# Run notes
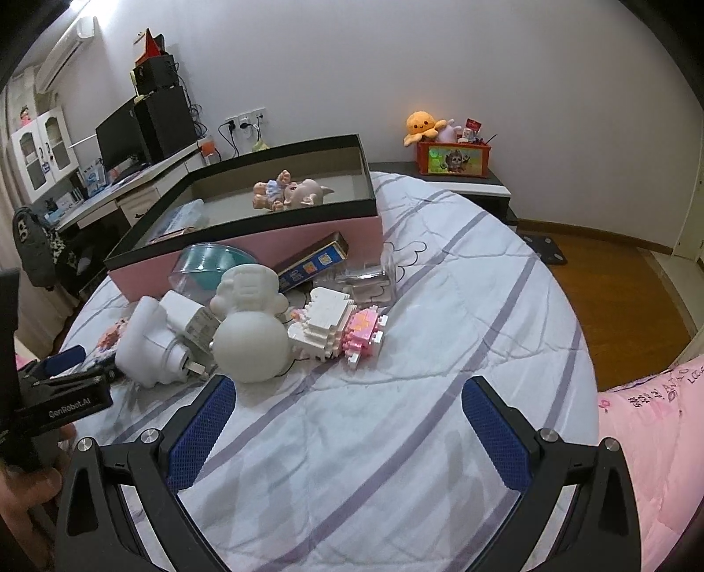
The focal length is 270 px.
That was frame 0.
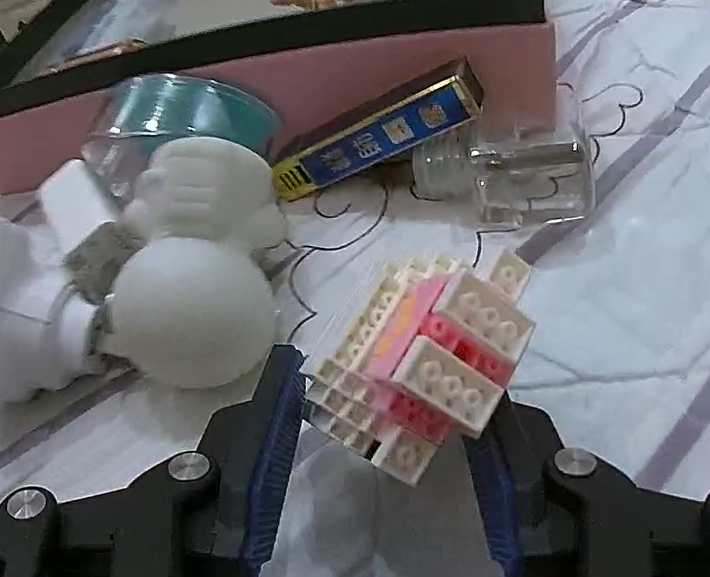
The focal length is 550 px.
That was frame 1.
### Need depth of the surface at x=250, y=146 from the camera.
18.5 cm

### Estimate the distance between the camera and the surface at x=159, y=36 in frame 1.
29.9 cm

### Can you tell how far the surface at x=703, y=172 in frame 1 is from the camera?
15.6 cm

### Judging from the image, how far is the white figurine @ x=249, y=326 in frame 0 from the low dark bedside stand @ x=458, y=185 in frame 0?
111.2 cm

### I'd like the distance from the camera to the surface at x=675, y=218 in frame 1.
14.9 cm

